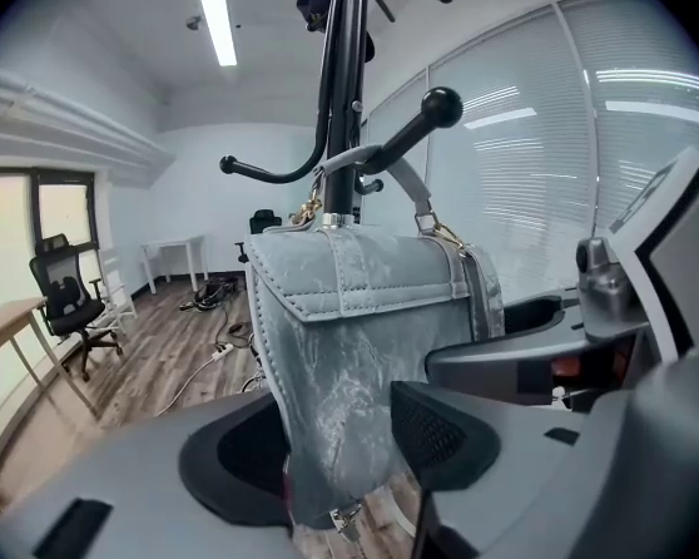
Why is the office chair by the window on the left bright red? It isn't red; it's black.
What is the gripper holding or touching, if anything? The bag is between the gripper's fingers, which appear to be touching it.
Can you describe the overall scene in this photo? A grey bag with gold-coloured clasps is at a black stand with ball-ended hooks, close to the gripper. Behind it is a white-walled room with a wood-look floor, tables, office chairs and cables on the floor. Large panels with blinds line the right side.
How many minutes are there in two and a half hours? 150 minutes
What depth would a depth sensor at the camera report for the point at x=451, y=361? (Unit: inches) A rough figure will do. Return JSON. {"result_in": 4}
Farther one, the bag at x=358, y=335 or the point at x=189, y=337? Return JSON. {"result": "point at x=189, y=337"}
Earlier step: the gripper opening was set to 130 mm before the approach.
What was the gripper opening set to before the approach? It was set to 130 mm.
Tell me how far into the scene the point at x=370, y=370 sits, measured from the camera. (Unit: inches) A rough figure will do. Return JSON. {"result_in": 4}
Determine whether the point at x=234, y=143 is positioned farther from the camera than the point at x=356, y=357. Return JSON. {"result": true}
